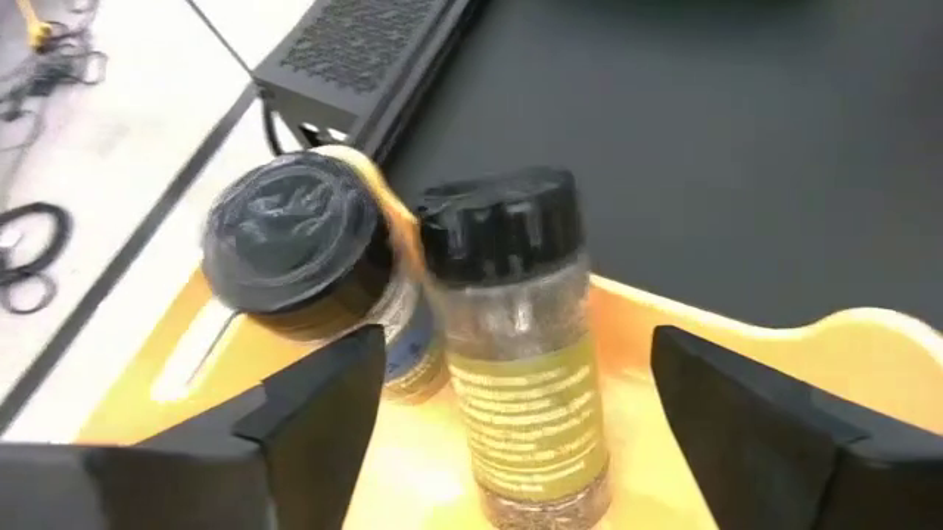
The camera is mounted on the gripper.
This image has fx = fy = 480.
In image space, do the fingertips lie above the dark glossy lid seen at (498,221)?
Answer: no
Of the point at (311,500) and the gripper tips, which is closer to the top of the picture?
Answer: the gripper tips
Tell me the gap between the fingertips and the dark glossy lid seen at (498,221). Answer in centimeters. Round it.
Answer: roughly 3 cm
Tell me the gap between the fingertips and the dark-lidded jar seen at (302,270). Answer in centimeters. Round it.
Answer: roughly 5 cm
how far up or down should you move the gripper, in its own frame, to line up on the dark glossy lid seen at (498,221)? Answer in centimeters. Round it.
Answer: 3 cm up
